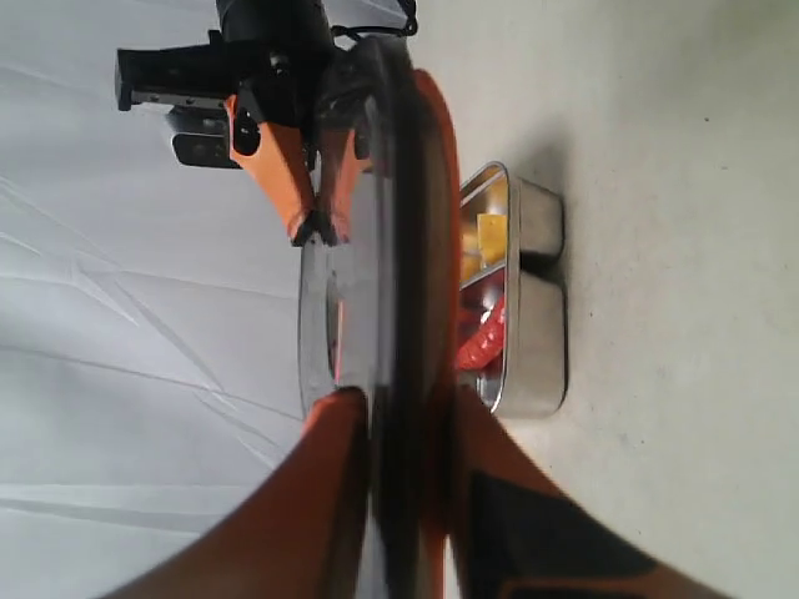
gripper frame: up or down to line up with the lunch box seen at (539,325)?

down

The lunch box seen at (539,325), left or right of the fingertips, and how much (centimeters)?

10.3 centimeters to the right

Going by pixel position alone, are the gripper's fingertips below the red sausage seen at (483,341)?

yes

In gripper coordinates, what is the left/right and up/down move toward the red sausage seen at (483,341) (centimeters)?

7.2 centimeters to the right, 17.0 centimeters down

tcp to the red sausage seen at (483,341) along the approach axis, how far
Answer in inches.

14.7 inches

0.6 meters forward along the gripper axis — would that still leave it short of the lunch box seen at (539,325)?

no

